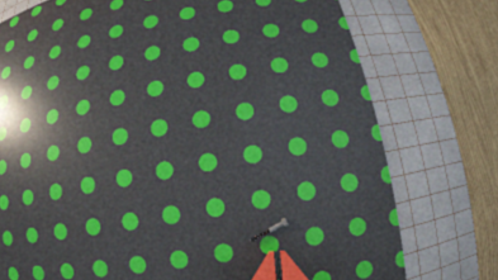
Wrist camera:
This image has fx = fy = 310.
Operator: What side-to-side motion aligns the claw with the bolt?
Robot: For the fingers to line up with the bolt, the hand should shift 0.2cm left.
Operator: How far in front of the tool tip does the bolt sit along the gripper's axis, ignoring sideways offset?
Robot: Along where the gripper points, the separation between its tips and the bolt is 2.9cm.
